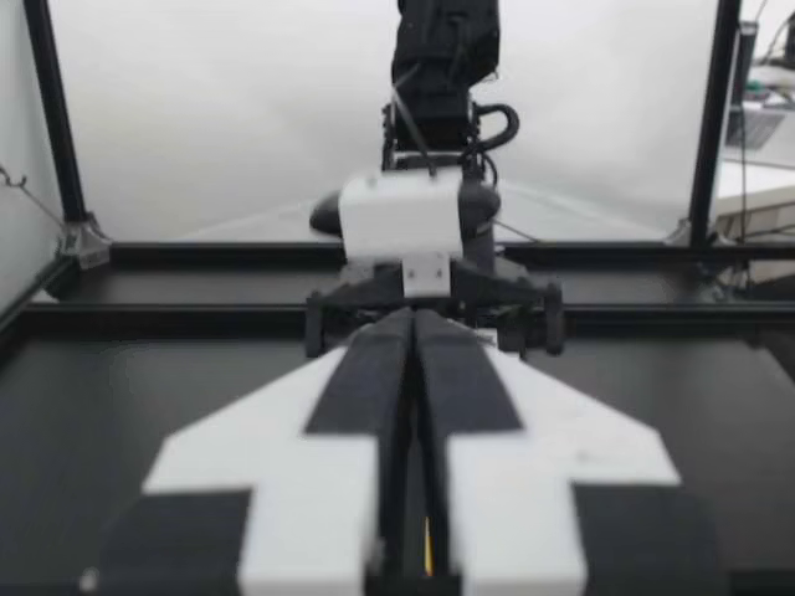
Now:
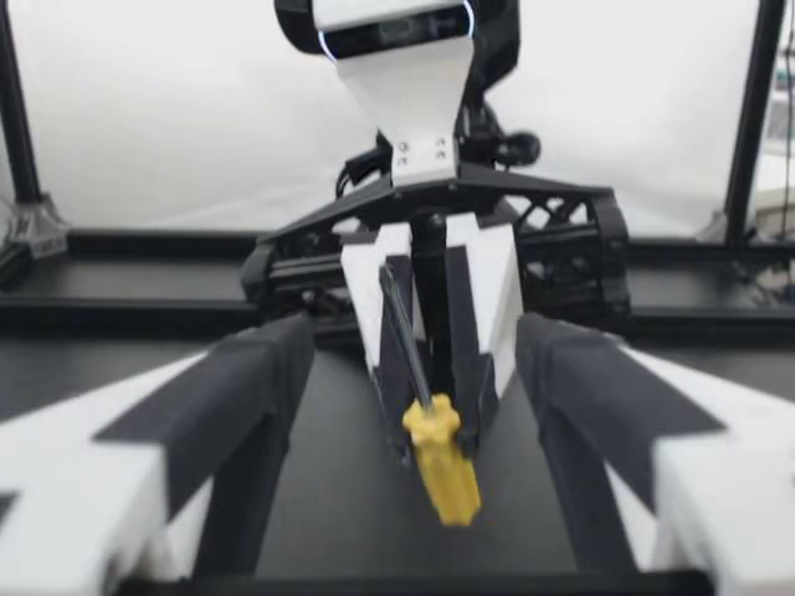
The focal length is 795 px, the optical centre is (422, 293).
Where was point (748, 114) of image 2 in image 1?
[706, 133]
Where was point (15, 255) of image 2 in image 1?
[66, 267]
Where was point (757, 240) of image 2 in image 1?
[718, 243]
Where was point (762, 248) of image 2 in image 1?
[722, 250]
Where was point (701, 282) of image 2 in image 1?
[669, 281]
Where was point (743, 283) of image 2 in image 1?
[705, 281]
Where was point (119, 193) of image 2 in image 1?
[153, 210]
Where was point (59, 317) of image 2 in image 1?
[110, 320]
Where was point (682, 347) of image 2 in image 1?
[646, 337]
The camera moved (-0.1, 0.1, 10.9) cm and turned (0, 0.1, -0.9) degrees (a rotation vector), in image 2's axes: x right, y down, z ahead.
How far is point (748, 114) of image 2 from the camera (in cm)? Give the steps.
In image 1: (706, 133)
Lens distortion: small
Corrected for the turn = (706, 133) rotated by (0, -0.1, 0.9) degrees = (707, 138)
Parallax in x = 707 − 748 = -41 px
Pixels from centre = 707 − 422 = 285 px
Depth = (focal length × move right − pixels from centre × move ahead) ÷ parallax = (795 × (-0.1) − 285 × 10.9) ÷ (-41) = (-79.5 − 3106.5) ÷ (-41) = -3186 ÷ (-41) = 77.7 cm
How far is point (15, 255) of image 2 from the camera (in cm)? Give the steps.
In image 1: (66, 267)
Lens distortion: small
Corrected for the turn = (66, 267) rotated by (0, -0.1, 0.9) degrees = (65, 261)
Parallax in x = 65 − 15 = 50 px
Pixels from centre = 65 − 422 = -357 px
Depth = (focal length × move right − pixels from centre × move ahead) ÷ parallax = (795 × (-0.1) − (-357) × 10.9) ÷ 50 = (-79.5 − (-3891.3)) ÷ 50 = 3811.8 ÷ 50 = 76.2 cm
